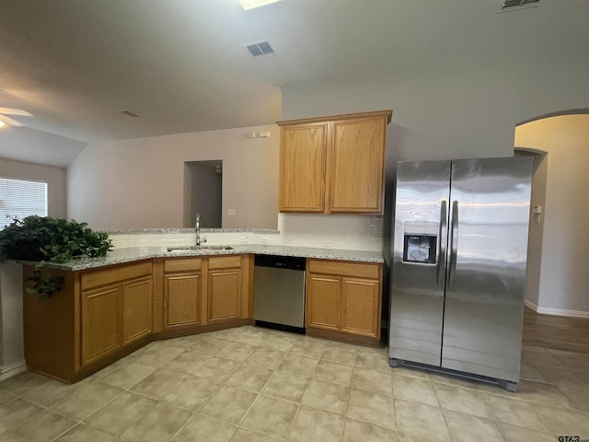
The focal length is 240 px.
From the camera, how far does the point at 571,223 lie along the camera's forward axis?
3.37 m

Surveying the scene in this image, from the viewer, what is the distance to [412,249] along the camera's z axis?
210 cm

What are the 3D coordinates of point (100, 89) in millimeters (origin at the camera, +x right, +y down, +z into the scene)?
(-2618, -1772, 3244)

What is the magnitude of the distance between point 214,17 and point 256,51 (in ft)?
1.59

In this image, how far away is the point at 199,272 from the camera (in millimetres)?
2602

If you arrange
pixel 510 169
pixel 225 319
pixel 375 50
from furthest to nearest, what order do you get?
pixel 225 319, pixel 375 50, pixel 510 169

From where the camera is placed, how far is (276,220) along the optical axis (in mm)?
4449

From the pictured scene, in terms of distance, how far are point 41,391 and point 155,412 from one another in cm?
92

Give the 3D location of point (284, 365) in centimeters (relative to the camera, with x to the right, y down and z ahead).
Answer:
(-8, 126, 210)

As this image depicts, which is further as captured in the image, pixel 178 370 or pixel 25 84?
pixel 25 84

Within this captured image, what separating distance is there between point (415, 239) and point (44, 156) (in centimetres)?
783

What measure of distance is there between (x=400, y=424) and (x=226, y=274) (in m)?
2.01

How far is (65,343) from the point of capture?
1.80m

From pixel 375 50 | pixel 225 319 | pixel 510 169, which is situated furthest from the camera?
pixel 225 319

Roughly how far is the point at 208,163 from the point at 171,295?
3446 millimetres

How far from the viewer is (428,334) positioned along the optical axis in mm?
2057

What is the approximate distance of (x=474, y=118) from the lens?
2.56 metres

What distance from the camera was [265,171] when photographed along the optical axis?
4.47 metres

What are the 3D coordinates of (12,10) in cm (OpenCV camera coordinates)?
(-225, -168, 192)

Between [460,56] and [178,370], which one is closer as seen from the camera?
[178,370]

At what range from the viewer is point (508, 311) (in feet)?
6.15

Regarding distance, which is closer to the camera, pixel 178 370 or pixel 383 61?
pixel 178 370

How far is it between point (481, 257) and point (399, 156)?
137 centimetres
